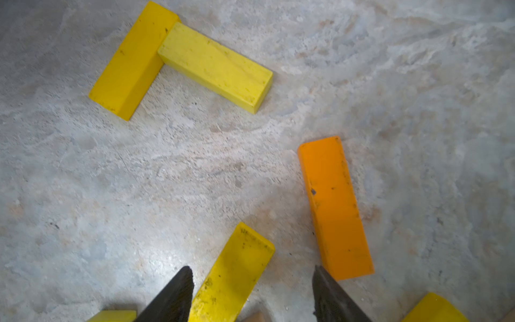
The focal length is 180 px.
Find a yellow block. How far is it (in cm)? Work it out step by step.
Pixel: (231, 279)
Opposite edges: (211, 269), (250, 292)
Size in pixels = √((250 - 211)² + (292 - 269)²) = 45 px
True size ≈ 3.0 cm
Distance = focal length · true size / size in pixels = 180 · 3.0 / 45 = 12.0 cm
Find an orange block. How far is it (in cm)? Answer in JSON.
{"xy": [334, 209], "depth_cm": 12.2}
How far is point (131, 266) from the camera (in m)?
0.140
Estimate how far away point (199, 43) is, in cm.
14.2
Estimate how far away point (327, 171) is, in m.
0.126
